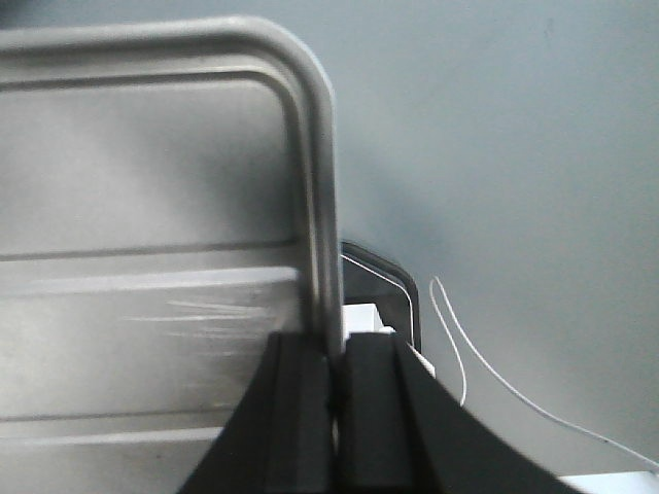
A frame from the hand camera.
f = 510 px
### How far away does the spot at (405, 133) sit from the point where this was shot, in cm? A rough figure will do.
About 96 centimetres.

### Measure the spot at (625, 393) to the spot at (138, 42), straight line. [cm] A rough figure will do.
About 113 centimetres.

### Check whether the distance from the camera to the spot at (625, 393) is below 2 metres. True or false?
True.

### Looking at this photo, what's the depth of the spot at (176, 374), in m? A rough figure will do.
About 0.13 metres.

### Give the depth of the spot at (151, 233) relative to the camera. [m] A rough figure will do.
About 0.12 metres.

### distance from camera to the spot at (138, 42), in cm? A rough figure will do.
About 10 centimetres.

